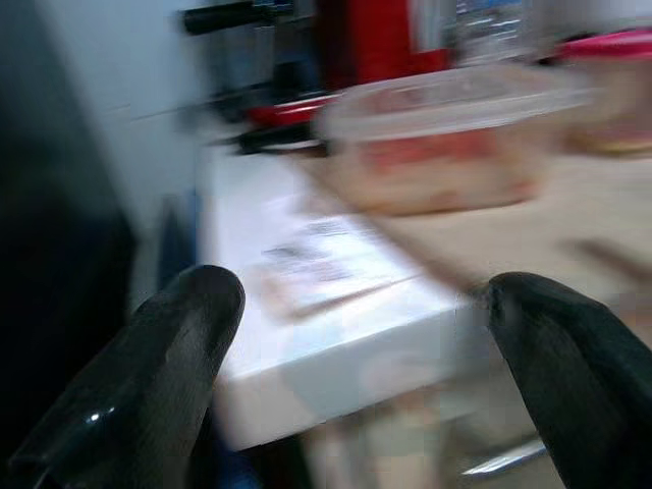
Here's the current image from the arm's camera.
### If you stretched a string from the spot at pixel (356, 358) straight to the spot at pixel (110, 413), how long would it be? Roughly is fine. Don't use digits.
ten centimetres

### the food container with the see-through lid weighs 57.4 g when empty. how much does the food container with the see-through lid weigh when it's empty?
it weighs 57.4 g when empty.

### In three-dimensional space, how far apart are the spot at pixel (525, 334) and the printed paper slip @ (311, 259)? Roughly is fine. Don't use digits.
eleven centimetres

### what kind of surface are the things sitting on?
they're on a light-colored countertop or table with a white section at the corner.

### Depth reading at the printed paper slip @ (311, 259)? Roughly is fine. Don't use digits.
eighteen centimetres

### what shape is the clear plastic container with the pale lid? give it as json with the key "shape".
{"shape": "rectangular"}

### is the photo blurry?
yes, the photo is quite blurry.

